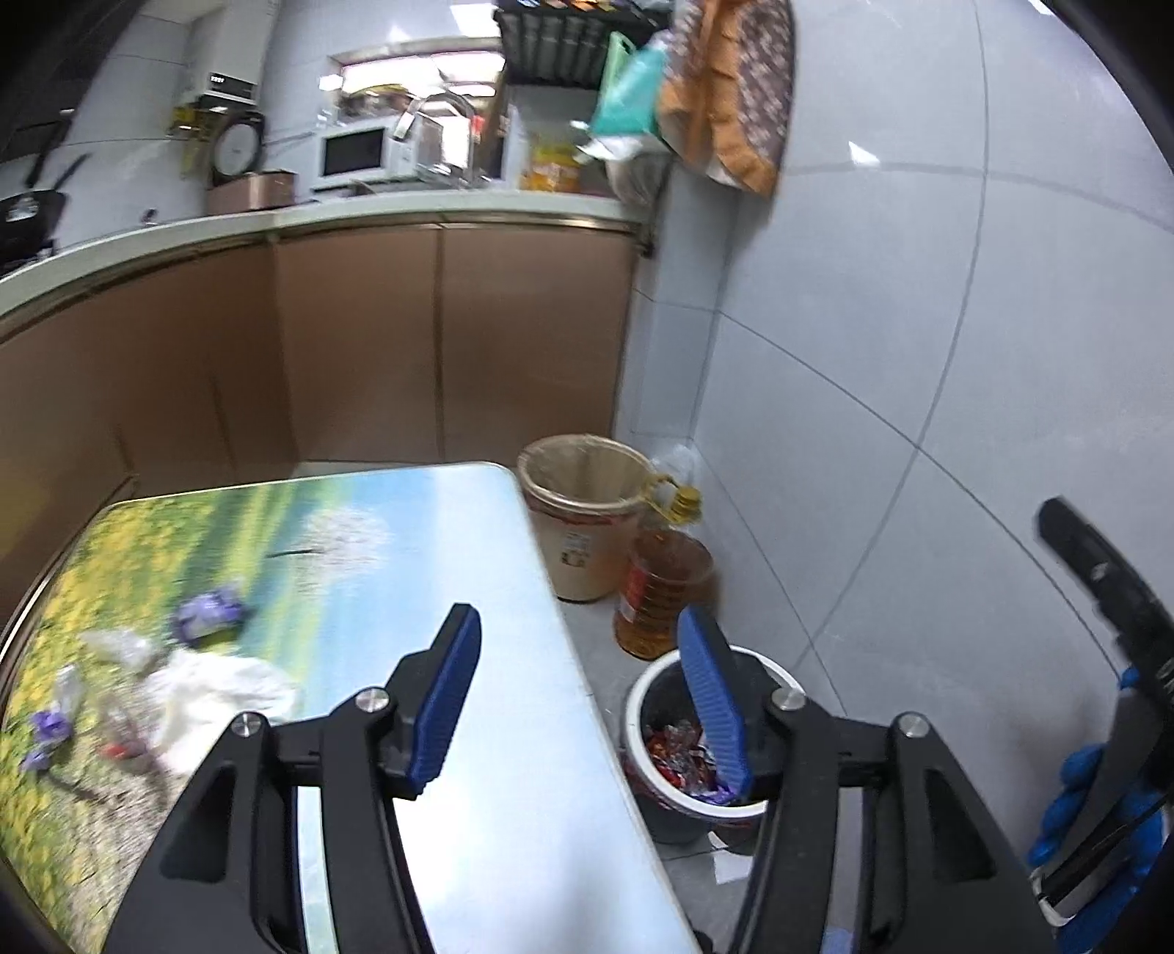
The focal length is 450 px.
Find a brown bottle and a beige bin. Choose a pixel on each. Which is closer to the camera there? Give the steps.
Brown bottle: pixel (670, 564), depth: about 76.7 cm
Beige bin: pixel (580, 481), depth: about 102.1 cm
Depths: 76.7 < 102.1
Closer to the camera: brown bottle
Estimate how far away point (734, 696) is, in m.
0.08
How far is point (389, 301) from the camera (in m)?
0.94
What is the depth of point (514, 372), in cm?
107.8
